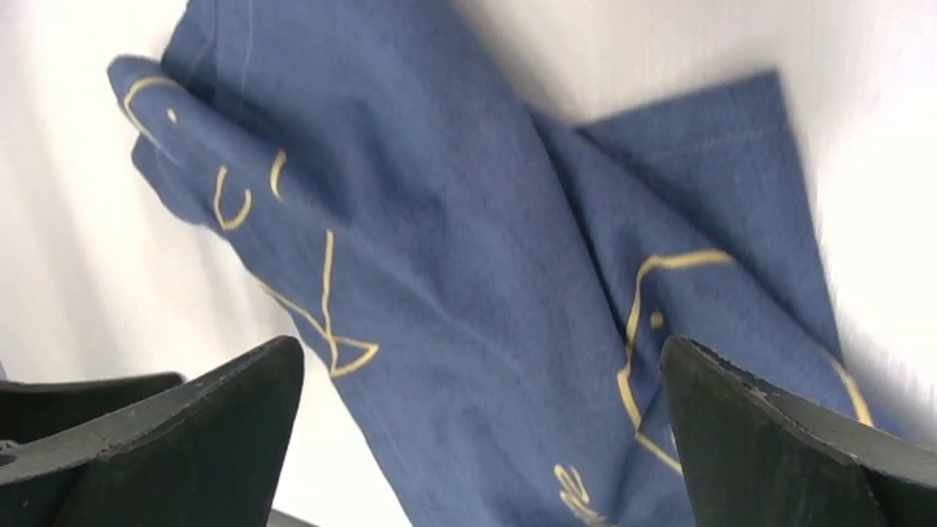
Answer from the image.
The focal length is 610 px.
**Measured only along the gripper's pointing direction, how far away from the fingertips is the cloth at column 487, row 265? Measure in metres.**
0.107

